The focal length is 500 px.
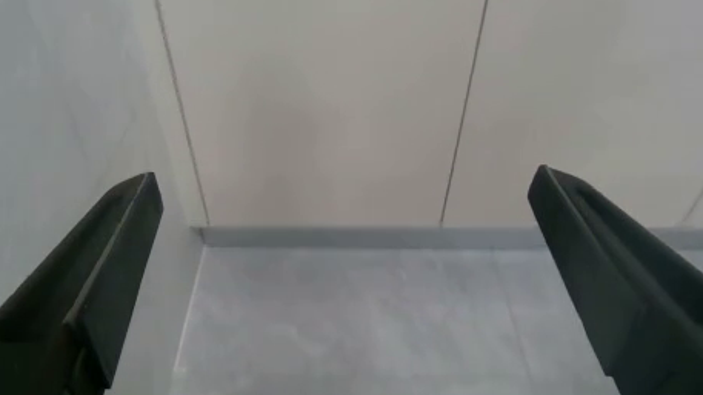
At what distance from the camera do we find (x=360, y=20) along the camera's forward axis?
2.022 feet

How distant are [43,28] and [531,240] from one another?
0.85 m

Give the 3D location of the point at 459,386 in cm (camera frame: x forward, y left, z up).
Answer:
(77.2, -16.7, -29.4)

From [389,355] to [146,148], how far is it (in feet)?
1.61

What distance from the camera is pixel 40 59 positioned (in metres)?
0.40

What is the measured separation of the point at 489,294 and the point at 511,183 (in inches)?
8.29

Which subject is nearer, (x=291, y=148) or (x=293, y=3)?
(x=293, y=3)

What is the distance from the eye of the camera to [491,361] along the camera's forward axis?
0.80 meters

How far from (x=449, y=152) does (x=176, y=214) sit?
1.422 ft

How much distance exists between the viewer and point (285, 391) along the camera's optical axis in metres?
0.75

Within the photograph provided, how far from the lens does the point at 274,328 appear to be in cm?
81.9

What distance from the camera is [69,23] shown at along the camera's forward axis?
0.45m

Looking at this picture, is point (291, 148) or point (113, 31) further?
point (291, 148)

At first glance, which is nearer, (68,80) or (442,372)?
(68,80)

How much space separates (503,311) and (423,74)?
0.44m

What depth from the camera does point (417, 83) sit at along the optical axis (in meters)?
0.68

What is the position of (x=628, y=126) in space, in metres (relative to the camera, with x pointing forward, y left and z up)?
(0.747, -0.401, 0.102)

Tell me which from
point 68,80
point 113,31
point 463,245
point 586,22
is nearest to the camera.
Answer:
point 68,80

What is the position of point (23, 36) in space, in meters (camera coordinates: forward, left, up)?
(0.381, 0.266, 0.132)

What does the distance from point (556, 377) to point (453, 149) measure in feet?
1.29

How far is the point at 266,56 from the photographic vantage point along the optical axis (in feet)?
2.09

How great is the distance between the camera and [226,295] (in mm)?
854

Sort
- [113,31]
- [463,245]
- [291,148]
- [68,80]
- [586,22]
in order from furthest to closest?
[463,245], [291,148], [586,22], [113,31], [68,80]
